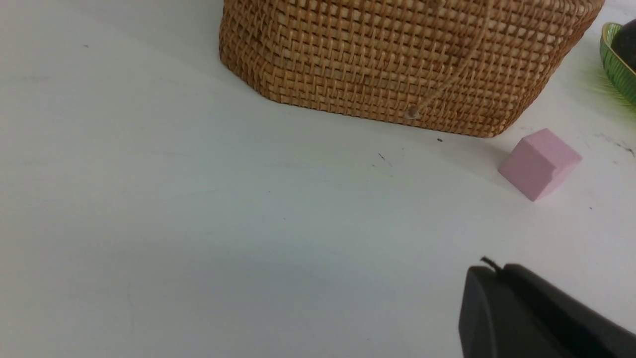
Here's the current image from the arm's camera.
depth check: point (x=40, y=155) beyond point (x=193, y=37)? No
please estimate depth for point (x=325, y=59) Approximately 29.8 centimeters
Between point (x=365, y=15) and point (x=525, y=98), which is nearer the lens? Point (x=365, y=15)
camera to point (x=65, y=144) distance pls Approximately 24.1 centimeters
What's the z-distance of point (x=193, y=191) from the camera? Approximately 24.6 centimeters
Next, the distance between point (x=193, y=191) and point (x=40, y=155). Approximately 7.7 centimeters
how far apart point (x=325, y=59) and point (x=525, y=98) Approximately 15.6 centimeters
